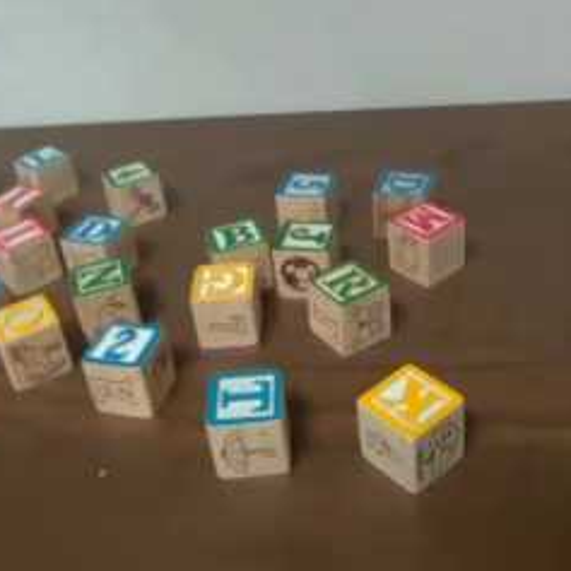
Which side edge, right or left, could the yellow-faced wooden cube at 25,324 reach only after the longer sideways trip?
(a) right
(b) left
(a) right
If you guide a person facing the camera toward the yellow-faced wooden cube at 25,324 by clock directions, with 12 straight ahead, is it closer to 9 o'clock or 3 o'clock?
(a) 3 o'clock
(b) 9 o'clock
(a) 3 o'clock
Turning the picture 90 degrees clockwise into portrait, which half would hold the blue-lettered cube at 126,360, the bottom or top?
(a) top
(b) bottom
(a) top
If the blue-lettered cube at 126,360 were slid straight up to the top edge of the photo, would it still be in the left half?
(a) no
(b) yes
(b) yes
